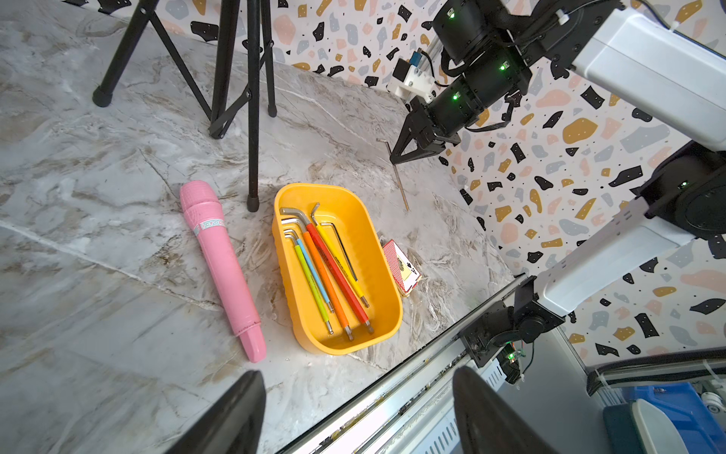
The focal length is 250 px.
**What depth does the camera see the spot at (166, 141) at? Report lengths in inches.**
Roughly 15.2 inches.

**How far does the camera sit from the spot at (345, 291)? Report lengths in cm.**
It's 40.9 centimetres away.

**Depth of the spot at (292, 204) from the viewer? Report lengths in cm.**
It's roughly 42.1 centimetres from the lens.

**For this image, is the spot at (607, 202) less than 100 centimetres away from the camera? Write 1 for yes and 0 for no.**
1

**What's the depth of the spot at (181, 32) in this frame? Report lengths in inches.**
It's about 20.3 inches away.

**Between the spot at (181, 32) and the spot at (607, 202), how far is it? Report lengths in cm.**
It comes to 104.4 centimetres.

